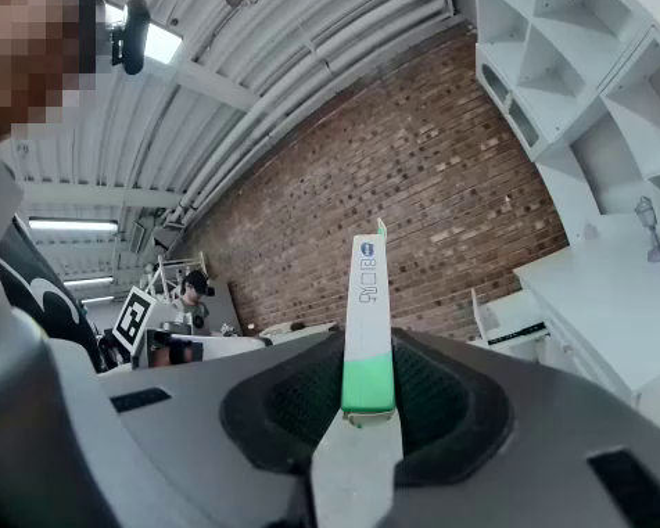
(1) Determine whether the spot at [470, 270] is positioned farther from the camera than the spot at [365, 348]. (Y/N)
Solution: Y
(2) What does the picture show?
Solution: A gripper holds a slim box in front of a brick wall, with white shelving and a cabinet on the right and a person in the background on the left.
(3) From this vantage point, how far off is the spot at [347, 135]? Roughly is fine. Don't use digits.
Solution: one hundred forty-seven centimetres
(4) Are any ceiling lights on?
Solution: Yes, several are lit.
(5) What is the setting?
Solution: It is an indoor room with a brick wall, white furniture and exposed pipes on the ceiling.
(6) If I'm looking through this camera, how far away is the spot at [409, 155]? Roughly is fine. Don't use digits.
Solution: one hundred twenty-three centimetres
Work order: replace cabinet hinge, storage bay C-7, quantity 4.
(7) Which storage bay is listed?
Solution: The storage bay listed is C-7.
(8) Say whether the green-and-white carton located at [368, 319] is located less than 7 centimetres from the camera that shot this. (Y/N)
Solution: N
